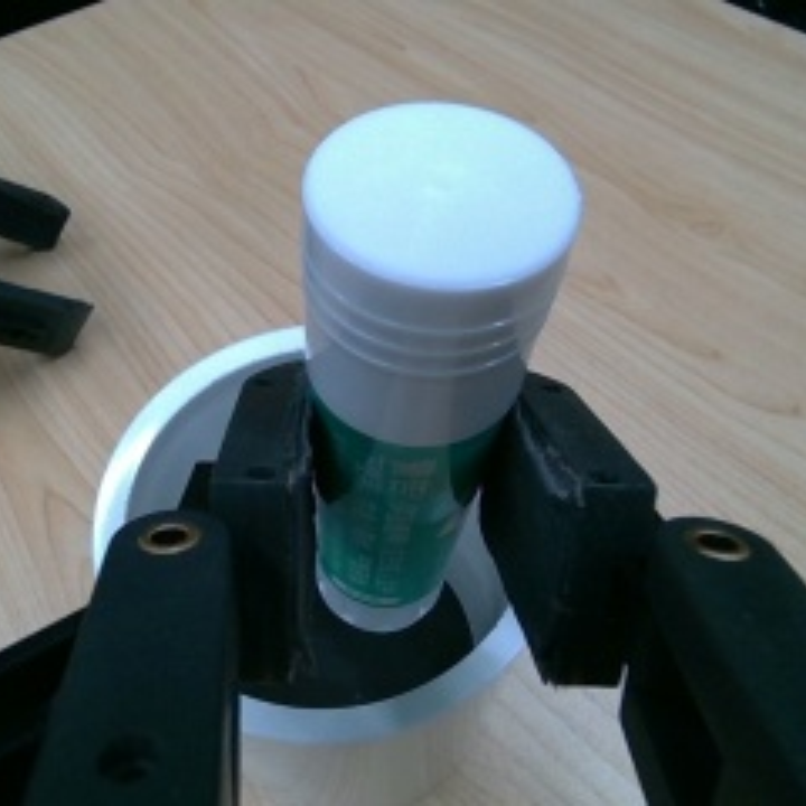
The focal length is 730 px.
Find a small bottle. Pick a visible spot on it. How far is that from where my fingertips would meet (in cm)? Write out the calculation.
Where the fingertips would meet: at (399, 445), depth ≈ 11.2 cm
Small bottle: at (438, 186), depth ≈ 7.1 cm
Forward = object depth - fingertip depth = 7.1 - 11.2 = -4.1 cm
Right of the fingertips ≈ 0.1 cm
Down from the fingertips ≈ -2.7 cm
Straight-line distance = sqrt(forward^2 + right^2 + down^2) = sqrt((-4.1)^2 + 0.1^2 + (-2.7)^2) = 4.9 cm
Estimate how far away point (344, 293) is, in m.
0.069
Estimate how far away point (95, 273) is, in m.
0.317
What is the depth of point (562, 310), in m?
0.289
